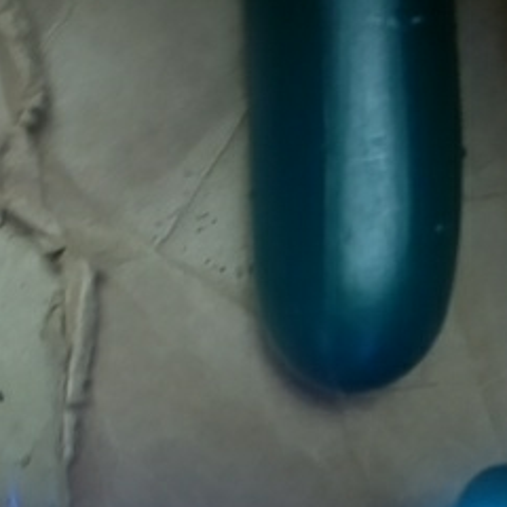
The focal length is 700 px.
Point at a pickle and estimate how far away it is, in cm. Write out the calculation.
Pixel: (349, 87)
Edges: (248, 91), (460, 82)
Size in the image = √((460 − 248)² + (91 − 82)²) = 212 px
Actual size ≈ 2.6 cm
Depth = focal length × actual size / size in the image = 700 × 2.6 / 212 = 8.6 cm
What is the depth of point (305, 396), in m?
0.09
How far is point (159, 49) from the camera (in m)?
0.10
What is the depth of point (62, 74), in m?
0.09
